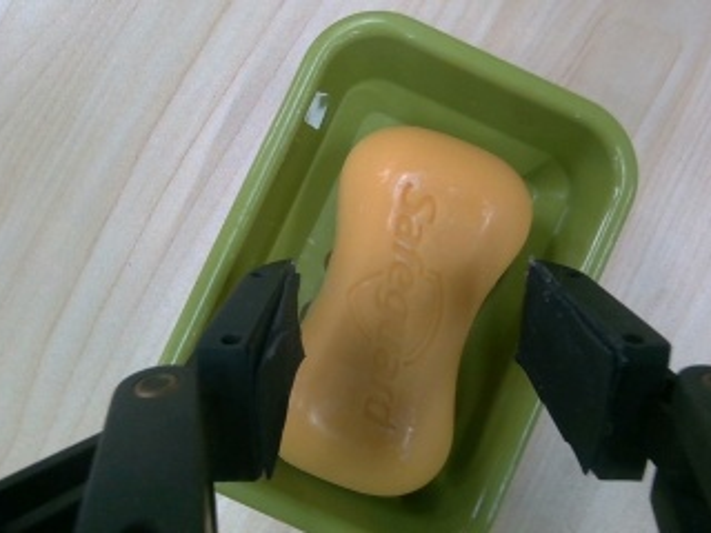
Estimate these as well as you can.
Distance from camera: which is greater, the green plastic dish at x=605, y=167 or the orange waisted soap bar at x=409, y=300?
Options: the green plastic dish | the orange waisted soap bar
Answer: the green plastic dish
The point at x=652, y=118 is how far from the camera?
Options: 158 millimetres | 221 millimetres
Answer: 158 millimetres
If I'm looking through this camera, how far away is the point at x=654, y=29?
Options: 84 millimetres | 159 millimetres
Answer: 159 millimetres
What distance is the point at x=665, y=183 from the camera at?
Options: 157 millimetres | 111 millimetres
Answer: 157 millimetres
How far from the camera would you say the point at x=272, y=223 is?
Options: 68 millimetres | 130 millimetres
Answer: 130 millimetres
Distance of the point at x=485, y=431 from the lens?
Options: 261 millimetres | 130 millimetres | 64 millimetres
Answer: 130 millimetres
